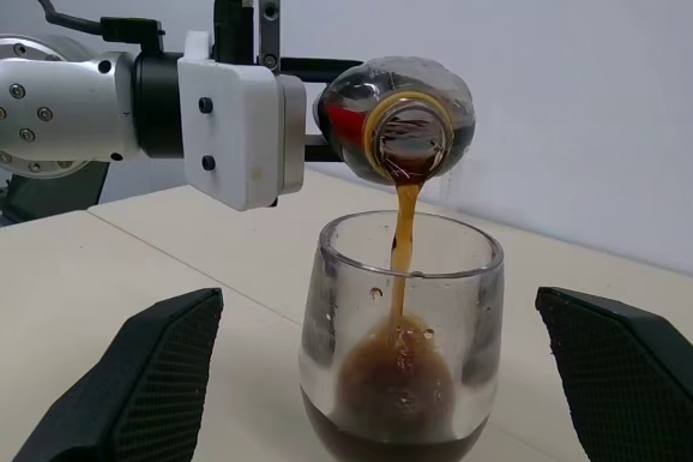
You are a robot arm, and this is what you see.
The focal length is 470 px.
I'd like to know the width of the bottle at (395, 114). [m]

0.052 m.

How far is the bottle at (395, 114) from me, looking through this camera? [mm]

157 mm.

